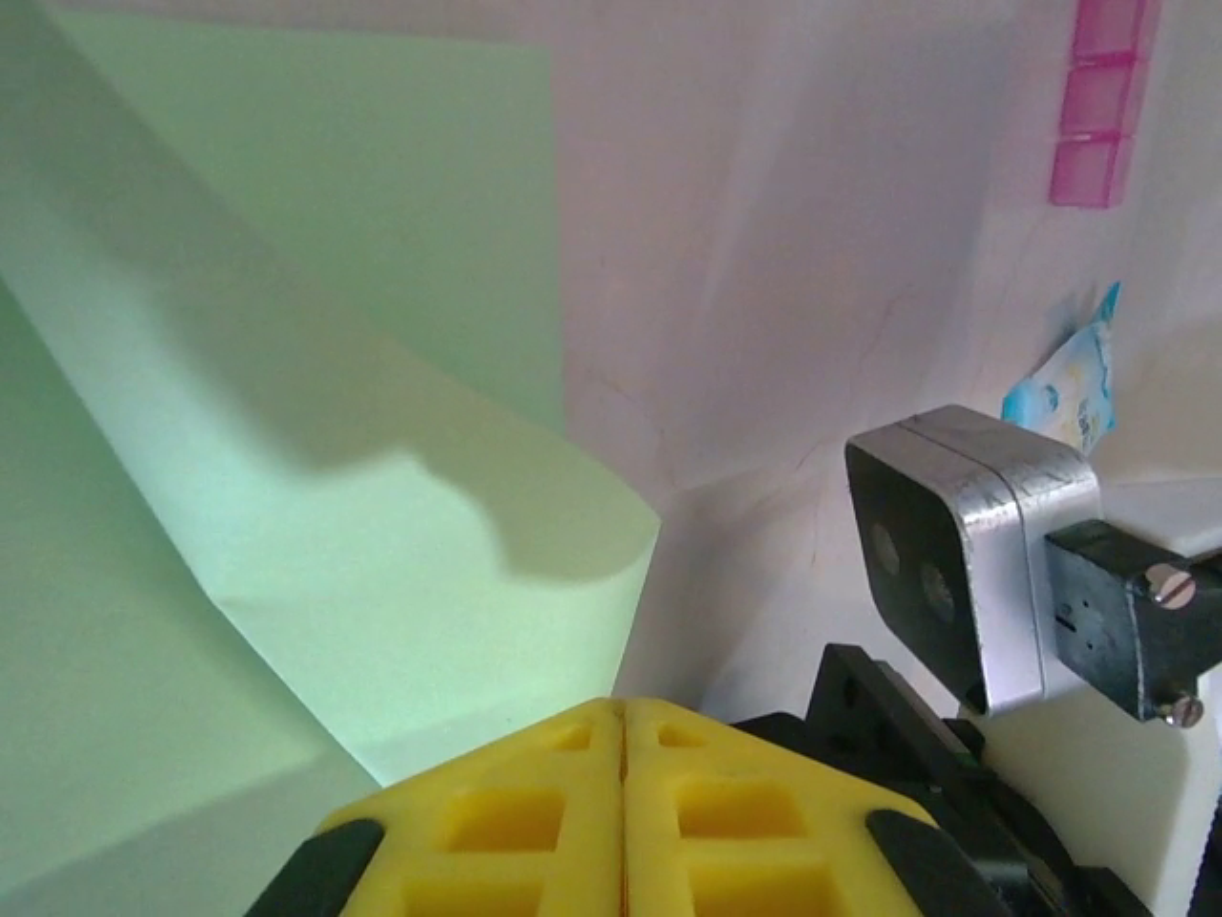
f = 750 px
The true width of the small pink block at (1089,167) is 1.2 inches.
